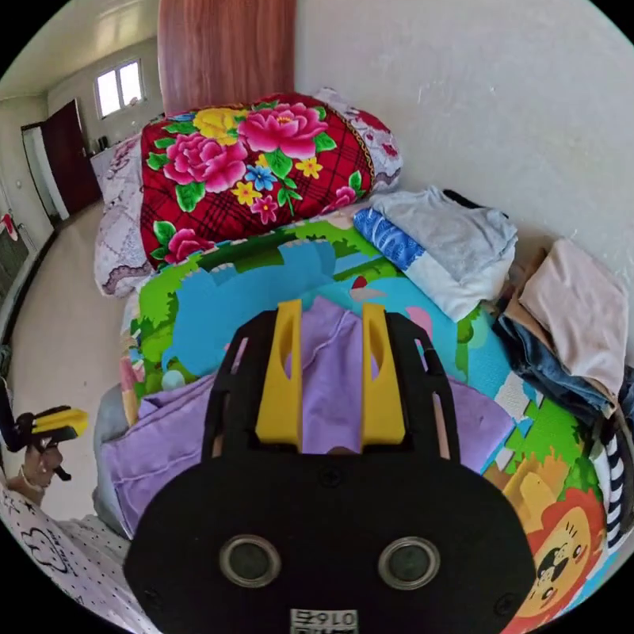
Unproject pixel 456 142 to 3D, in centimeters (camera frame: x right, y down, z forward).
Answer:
(47.8, -59.6, 52.9)

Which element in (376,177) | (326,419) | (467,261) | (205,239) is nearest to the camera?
(326,419)

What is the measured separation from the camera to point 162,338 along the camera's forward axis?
406 millimetres

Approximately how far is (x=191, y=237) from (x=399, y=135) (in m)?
0.868

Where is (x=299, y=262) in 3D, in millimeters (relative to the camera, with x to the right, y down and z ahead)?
(-43, -134, 543)

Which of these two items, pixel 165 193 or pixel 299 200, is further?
pixel 299 200

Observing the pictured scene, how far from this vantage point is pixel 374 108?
68.9 cm

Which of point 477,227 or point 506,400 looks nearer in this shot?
point 506,400

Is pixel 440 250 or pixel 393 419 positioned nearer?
pixel 393 419

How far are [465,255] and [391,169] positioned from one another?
1.671 feet

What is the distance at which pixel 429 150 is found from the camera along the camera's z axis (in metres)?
0.632

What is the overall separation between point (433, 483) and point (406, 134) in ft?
3.390

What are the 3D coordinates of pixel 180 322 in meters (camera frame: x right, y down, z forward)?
(-0.291, 0.015, 0.428)

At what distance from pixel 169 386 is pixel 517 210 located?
1030mm

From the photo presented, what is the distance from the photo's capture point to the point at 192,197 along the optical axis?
48.1cm

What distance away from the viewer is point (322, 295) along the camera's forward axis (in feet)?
1.584

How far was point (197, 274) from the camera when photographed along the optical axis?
505 mm

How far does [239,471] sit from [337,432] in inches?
11.53

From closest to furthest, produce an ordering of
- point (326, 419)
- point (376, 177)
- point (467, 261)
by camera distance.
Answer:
point (326, 419) → point (467, 261) → point (376, 177)

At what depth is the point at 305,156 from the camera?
0.587 metres

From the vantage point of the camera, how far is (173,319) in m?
0.432

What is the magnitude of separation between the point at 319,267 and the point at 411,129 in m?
0.707

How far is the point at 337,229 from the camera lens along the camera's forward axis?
63.7 centimetres
